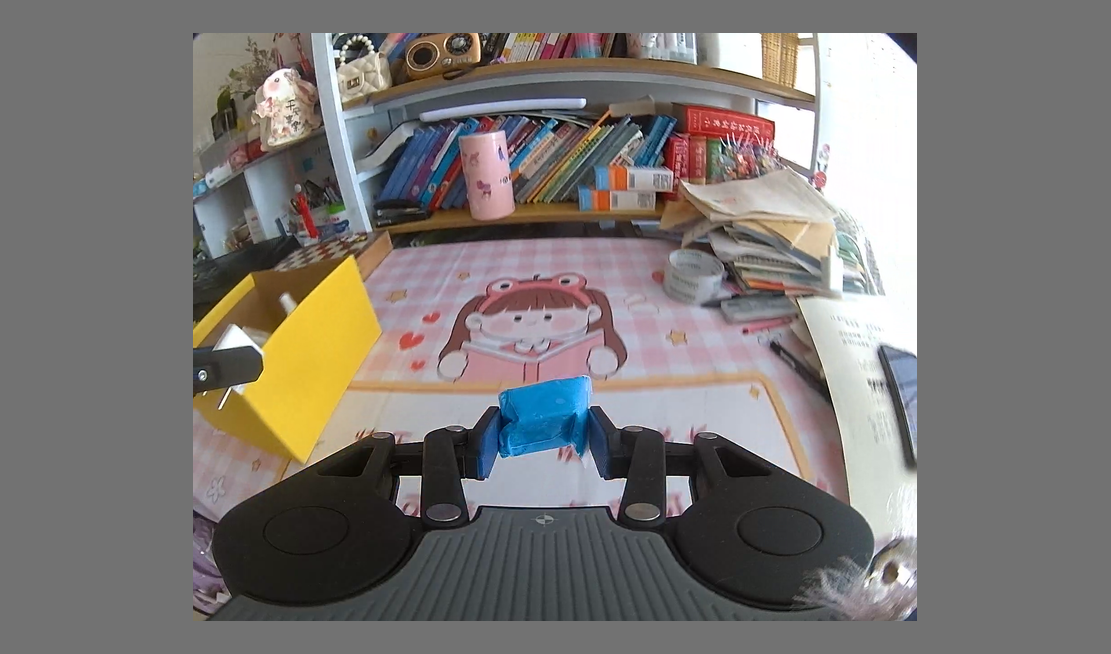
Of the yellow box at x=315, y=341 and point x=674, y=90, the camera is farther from point x=674, y=90.
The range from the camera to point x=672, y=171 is 55.3 centimetres.
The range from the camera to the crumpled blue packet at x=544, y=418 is 12.2 centimetres.
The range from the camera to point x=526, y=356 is 36.1 centimetres.
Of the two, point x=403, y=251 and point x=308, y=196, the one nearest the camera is point x=403, y=251.
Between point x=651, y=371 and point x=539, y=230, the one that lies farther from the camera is point x=539, y=230.
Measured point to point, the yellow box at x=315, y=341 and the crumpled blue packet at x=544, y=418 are 28.2 centimetres apart.
